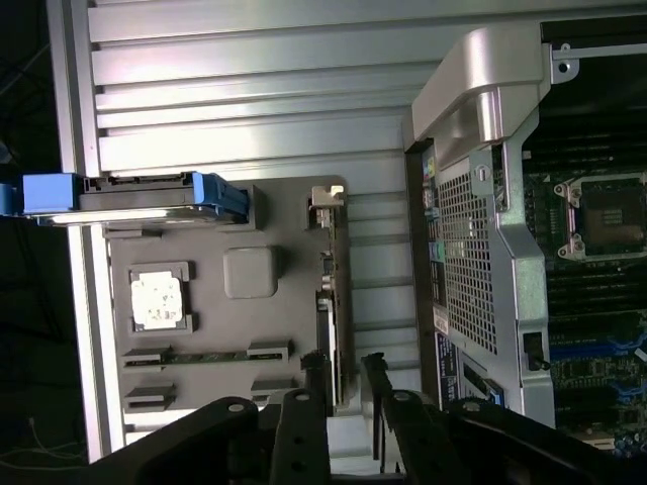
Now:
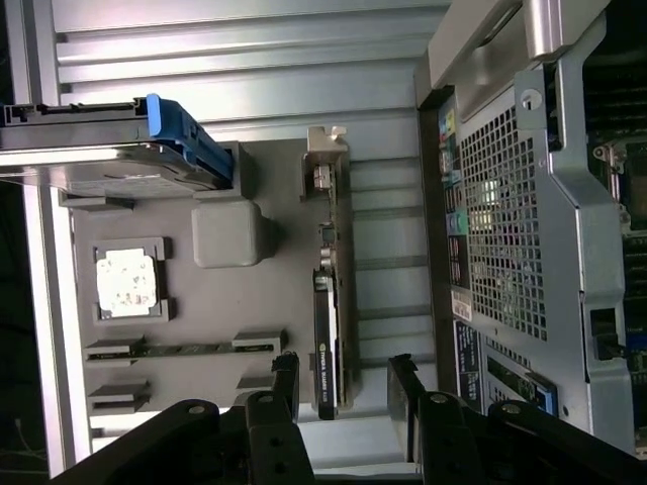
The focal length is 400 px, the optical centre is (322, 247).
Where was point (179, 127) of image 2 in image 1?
[215, 194]
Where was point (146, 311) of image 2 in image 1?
[173, 325]
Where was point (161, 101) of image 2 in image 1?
[203, 177]
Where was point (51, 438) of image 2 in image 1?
[90, 432]
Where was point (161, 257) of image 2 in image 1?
[186, 278]
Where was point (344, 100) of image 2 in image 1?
[342, 143]
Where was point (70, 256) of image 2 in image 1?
[106, 276]
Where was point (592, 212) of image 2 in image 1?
[524, 262]
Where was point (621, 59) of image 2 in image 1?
[576, 111]
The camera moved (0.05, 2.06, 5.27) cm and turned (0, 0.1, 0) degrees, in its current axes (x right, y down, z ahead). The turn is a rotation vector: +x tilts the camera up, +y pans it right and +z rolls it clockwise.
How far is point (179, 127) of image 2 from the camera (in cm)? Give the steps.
Match in image 1: (215, 194)
Lens distortion: small
With the camera's turn undone = (215, 194) rotated by (0, -0.1, 0) degrees = (214, 194)
Shift in y = 194 - 127 = 67 px
Pixels from centre = 194 - 247 = -53 px
Depth = (focal length · move down - pixels from centre · move ahead) / shift = (400 · 2.06 - (-53) · 5.27) / 67 = (824 - (-279.31)) / 67 = 1103.31 / 67 = 16.5 cm
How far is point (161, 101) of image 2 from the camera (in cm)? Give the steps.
Match in image 1: (203, 177)
Lens distortion: small
With the camera's turn undone = (203, 177) rotated by (0, -0.1, 0) degrees = (202, 177)
Shift in y = 177 - 101 = 76 px
Pixels from centre = 177 - 247 = -70 px
Depth = (focal length · move down - pixels from centre · move ahead) / shift = (400 · 2.06 - (-70) · 5.27) / 76 = (824 - (-368.9)) / 76 = 1192.9 / 76 = 15.7 cm
